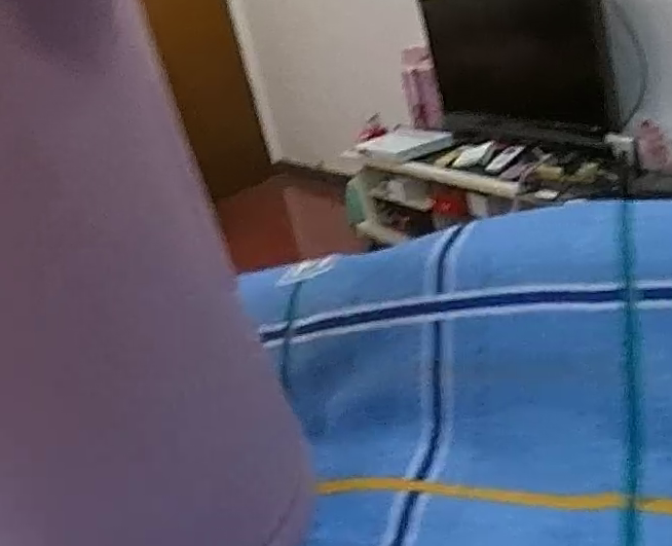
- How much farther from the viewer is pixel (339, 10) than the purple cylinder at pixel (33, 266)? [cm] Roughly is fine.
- Pixel (339, 10) is 276cm farther back.
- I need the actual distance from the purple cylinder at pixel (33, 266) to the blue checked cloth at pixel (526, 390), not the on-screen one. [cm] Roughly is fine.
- About 17cm.
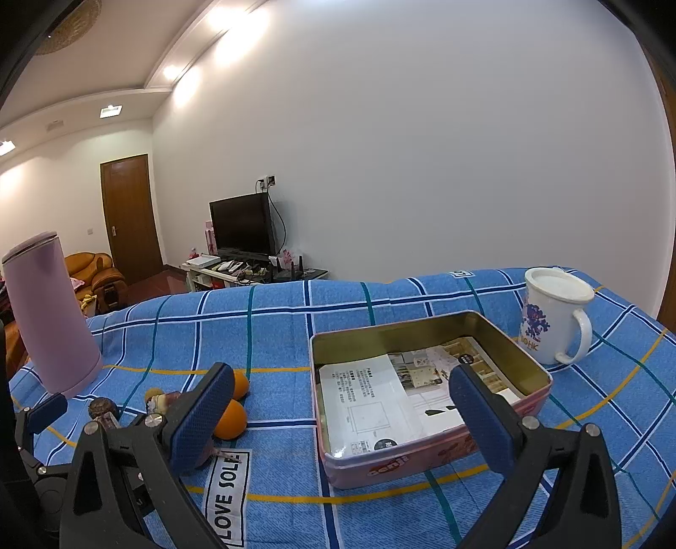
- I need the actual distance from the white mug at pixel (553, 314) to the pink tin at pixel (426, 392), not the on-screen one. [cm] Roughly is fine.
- About 17cm.
